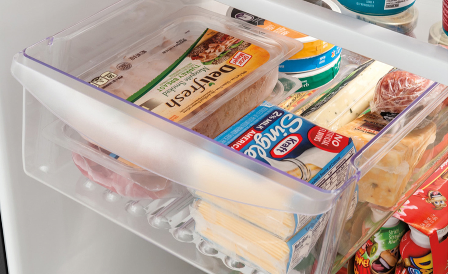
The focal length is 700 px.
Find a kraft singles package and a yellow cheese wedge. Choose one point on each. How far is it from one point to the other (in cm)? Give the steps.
Kraft singles package: pixel (291, 146), depth ≈ 51.1 cm
Yellow cheese wedge: pixel (392, 162), depth ≈ 51.7 cm
Difference across the image ≈ 7.6 cm
Depth difference = 51.7 - 51.1 = 0.6 cm
Straight-line distance = sqrt(difference across the image^2 + depth difference^2) = sqrt(7.6^2 + 0.6^2) = 7.6 cm
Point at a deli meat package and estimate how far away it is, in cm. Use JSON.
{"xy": [196, 72], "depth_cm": 60.5}
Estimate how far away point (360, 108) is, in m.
0.622
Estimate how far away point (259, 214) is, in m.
0.506
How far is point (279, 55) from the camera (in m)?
0.622
